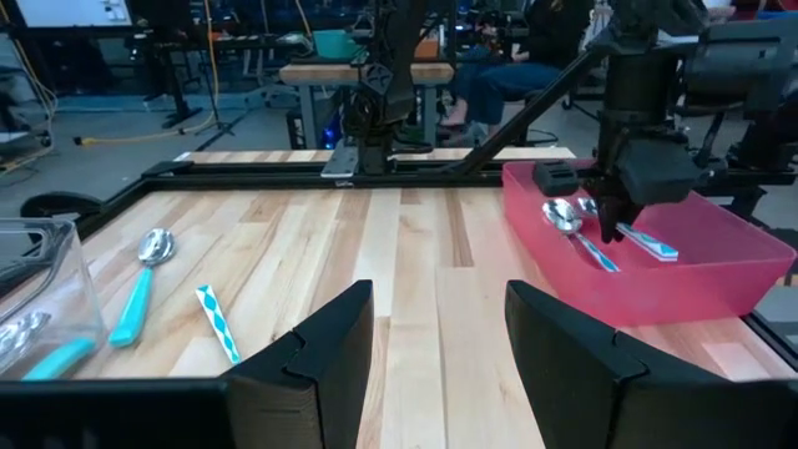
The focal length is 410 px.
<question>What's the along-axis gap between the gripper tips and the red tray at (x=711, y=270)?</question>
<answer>About 20.4 centimetres.</answer>
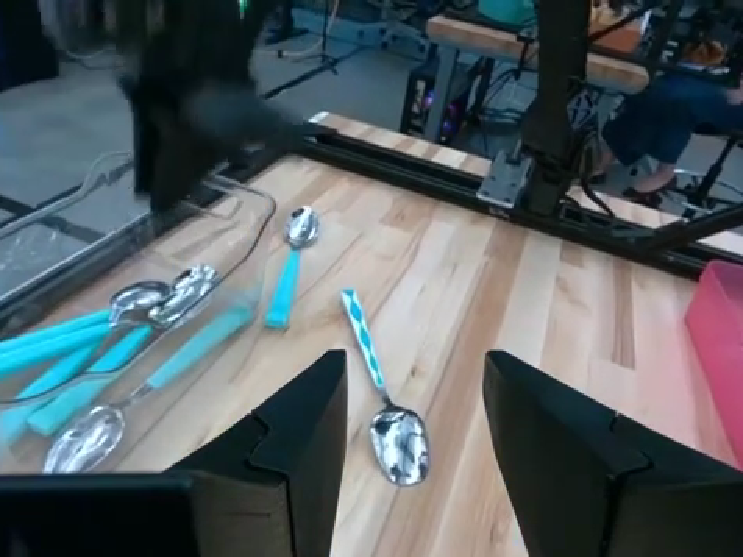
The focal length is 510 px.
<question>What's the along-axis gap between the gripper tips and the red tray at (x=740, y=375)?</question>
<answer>About 28.0 centimetres.</answer>
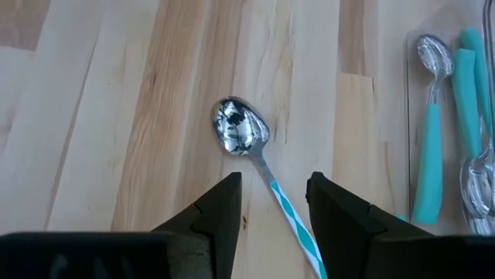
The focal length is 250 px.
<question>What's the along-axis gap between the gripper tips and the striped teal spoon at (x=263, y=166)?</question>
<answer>About 9.3 centimetres.</answer>
